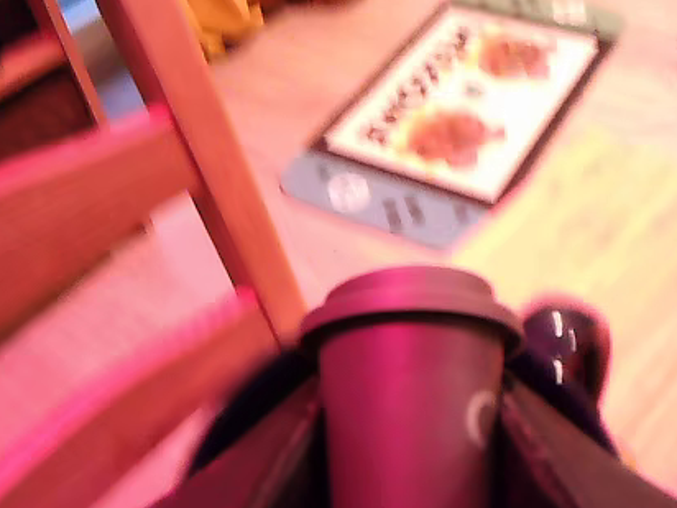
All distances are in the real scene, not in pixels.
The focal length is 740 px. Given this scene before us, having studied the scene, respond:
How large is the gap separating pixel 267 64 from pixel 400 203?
0.626 m

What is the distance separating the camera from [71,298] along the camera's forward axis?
4.354 feet

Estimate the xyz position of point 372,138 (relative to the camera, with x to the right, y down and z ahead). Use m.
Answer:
(0.069, -0.238, 1.518)

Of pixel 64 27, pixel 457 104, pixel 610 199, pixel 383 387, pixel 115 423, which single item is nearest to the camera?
pixel 383 387

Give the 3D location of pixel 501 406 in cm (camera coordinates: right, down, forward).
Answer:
(2.5, 2.3, 11.2)

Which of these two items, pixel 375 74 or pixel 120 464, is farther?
pixel 375 74

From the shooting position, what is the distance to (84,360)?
1.231m

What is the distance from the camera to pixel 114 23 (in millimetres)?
359

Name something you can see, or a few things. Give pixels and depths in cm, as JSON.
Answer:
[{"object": "tapered capsule", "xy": [411, 420], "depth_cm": 10.2}]

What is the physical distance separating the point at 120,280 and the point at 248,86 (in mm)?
619

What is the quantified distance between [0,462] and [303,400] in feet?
1.079

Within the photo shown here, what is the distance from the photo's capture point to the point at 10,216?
34.7 cm

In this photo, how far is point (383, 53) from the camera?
5.764 feet

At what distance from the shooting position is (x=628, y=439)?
23.5 centimetres

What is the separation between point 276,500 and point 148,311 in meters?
1.238

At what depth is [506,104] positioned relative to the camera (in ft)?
5.050

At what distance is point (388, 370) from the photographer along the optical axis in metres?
0.104

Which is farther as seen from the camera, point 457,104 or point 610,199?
point 457,104
